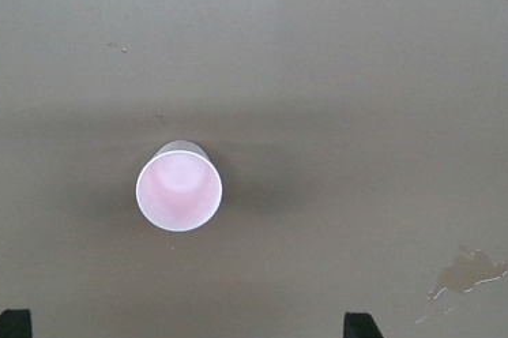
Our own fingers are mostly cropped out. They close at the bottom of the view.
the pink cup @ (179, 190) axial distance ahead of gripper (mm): 387
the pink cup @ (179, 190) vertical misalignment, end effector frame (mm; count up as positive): -40
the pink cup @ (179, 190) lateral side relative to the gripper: left
